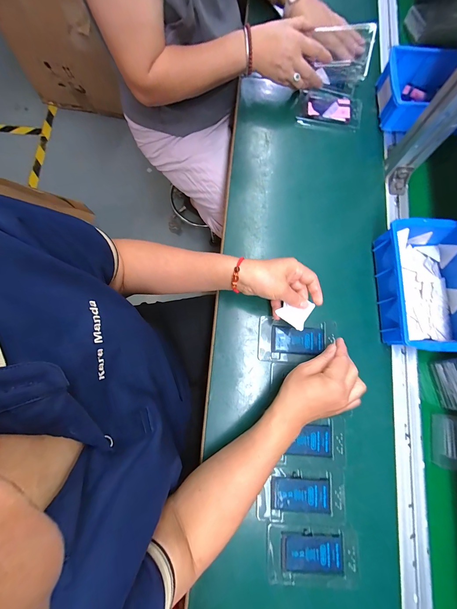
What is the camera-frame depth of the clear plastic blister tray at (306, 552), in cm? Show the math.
Edge pixels: (267, 553), (357, 561)
Physical size across the line of sight ≈ 12.8 cm
Apparent size = sqrt((357 - 267)^2 + (561 - 553)^2) = 90 px
Focal length ≈ 260 px
Depth = focal length * physical size / apparent size = 260 * 12.8 / 90 = 37.0 cm
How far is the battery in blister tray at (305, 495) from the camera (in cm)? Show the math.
Edge pixels: (257, 497), (345, 501)
Physical size across the line of sight ≈ 13.0 cm
Apparent size = sqrt((345 - 257)^2 + (501 - 497)^2) = 88 px
Depth = focal length * physical size / apparent size = 260 * 13.0 / 88 = 38.4 cm
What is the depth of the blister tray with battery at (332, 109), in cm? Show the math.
Edge pixels: (295, 107), (361, 113)
Physical size across the line of sight ≈ 13.5 cm
Apparent size = sqrt((361 - 295)^2 + (113 - 107)^2) = 66 px
Depth = focal length * physical size / apparent size = 260 * 13.5 / 66 = 53.2 cm
